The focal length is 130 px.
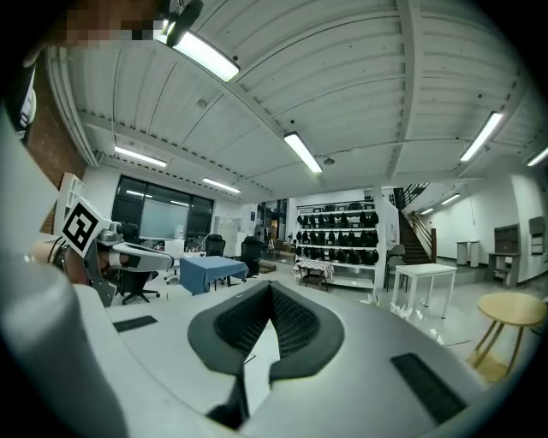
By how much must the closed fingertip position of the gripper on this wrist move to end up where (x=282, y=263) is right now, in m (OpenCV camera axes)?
(0.353, 1.610, 4.348)

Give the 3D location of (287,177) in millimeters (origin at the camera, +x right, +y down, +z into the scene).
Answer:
(426, -1151, 3605)

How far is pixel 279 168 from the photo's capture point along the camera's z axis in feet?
10.336

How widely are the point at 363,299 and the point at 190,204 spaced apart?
5.907 metres

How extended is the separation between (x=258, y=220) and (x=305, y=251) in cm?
274.4

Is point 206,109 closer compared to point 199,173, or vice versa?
point 206,109

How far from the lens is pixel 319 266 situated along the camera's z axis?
8.068 feet

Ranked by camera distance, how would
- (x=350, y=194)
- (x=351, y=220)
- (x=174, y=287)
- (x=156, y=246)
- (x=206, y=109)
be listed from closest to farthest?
(x=206, y=109) → (x=174, y=287) → (x=351, y=220) → (x=156, y=246) → (x=350, y=194)

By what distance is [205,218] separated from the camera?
4.922 metres

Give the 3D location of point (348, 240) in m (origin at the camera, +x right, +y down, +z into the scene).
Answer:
(1.784, 0.546, 2.735)

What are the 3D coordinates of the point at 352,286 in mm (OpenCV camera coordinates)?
(1882, 1622, 2551)

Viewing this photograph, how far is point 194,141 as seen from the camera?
2.154 metres

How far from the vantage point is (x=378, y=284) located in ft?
7.687

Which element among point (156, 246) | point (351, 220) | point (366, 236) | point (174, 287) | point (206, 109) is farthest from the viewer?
point (156, 246)

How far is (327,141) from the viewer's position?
206.2cm

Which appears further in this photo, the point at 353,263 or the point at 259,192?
the point at 259,192

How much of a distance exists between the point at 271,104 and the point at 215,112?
33.88 inches

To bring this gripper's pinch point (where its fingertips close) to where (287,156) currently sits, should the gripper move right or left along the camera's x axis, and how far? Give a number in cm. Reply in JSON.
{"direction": "right", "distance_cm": 32.8}

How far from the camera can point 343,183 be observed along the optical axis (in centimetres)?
339.1

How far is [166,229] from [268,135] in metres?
4.379

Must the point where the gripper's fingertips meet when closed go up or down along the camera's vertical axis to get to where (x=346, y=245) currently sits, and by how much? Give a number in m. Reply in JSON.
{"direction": "down", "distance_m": 0.620}

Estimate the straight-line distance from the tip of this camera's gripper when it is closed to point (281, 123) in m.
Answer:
2.282

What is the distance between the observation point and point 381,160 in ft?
7.347

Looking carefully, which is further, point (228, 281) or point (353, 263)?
point (353, 263)

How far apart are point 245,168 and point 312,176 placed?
1748 mm

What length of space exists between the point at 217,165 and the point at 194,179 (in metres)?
1.485

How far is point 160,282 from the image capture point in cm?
208.1
